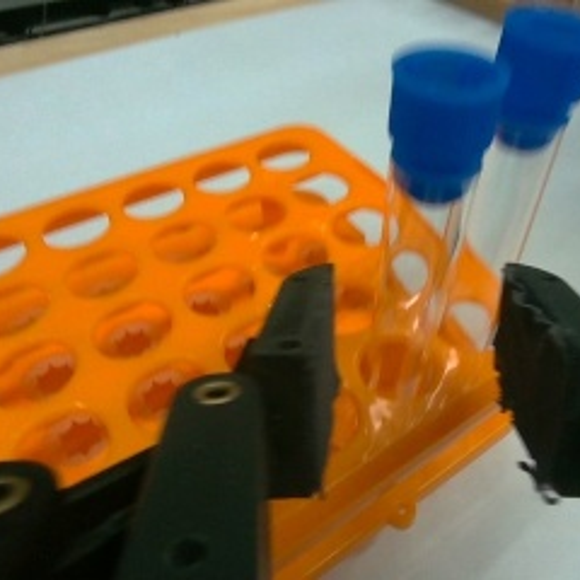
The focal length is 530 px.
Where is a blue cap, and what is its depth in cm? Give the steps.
Pixel: (450, 83)
Edge pixels: (442, 202), (451, 48)
Size in pixels = √((451 - 442)² + (202 - 48)²) = 154 px
Real size ≈ 2.2 cm
Depth = focal length · real size / size in pixels = 530 · 2.2 / 154 = 7.6 cm
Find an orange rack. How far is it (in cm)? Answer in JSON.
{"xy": [44, 320], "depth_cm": 12.5}
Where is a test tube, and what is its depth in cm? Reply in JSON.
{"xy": [552, 37], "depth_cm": 7.9}
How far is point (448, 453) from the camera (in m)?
0.133
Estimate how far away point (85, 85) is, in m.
0.304
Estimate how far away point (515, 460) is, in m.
0.158
